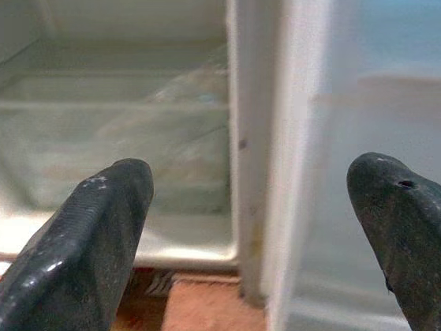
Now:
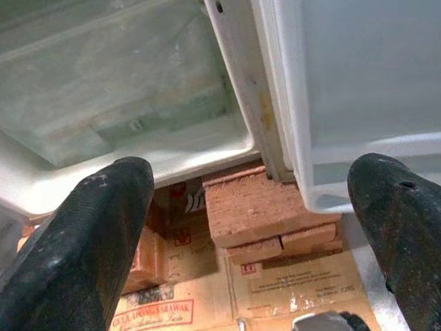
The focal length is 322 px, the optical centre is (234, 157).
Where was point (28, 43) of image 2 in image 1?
[65, 100]
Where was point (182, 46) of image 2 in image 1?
[200, 146]
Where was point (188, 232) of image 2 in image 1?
[140, 316]
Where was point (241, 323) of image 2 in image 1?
out of view
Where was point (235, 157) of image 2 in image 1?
[213, 262]
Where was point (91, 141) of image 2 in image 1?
hidden
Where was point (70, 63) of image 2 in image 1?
[95, 127]
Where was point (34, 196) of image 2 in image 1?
[4, 231]
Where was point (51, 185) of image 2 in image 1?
[27, 222]
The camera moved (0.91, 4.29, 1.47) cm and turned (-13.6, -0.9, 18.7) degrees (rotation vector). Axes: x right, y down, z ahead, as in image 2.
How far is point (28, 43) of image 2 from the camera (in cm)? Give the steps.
Same point in image 1: (65, 100)
Lens distortion: small
With the camera's turn undone = (65, 100) rotated by (13.6, 0.9, -18.7) degrees = (41, 80)
Disparity in y = 80 - 43 = 37 px
Pixels from centre = 80 - 157 = -77 px
Depth = (focal length * move down - pixels from centre * move ahead) / disparity = (322 * 4.29 - (-77) * 1.47) / 37 = (1381.38 - (-113.19)) / 37 = 1494.57 / 37 = 40.4 cm
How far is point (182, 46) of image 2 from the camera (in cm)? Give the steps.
Same point in image 1: (200, 146)
Lens distortion: small
With the camera's turn undone = (200, 146) rotated by (13.6, 0.9, -18.7) degrees = (190, 80)
Disparity in y = 80 - 46 = 34 px
Pixels from centre = 80 - 157 = -77 px
Depth = (focal length * move down - pixels from centre * move ahead) / disparity = (322 * 4.29 - (-77) * 1.47) / 34 = (1381.38 - (-113.19)) / 34 = 1494.57 / 34 = 44.0 cm
